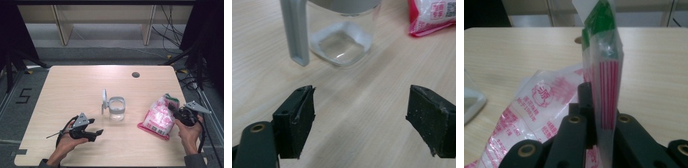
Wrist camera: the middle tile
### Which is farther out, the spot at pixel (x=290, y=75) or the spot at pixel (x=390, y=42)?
the spot at pixel (x=390, y=42)

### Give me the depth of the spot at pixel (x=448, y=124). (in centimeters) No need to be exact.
6 cm

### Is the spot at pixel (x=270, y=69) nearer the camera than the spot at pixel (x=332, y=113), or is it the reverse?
the spot at pixel (x=332, y=113)

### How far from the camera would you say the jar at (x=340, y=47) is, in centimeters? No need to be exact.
20 cm

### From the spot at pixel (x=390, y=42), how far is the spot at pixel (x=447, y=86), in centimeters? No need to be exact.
10 cm

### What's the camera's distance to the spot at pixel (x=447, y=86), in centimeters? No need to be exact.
18 cm

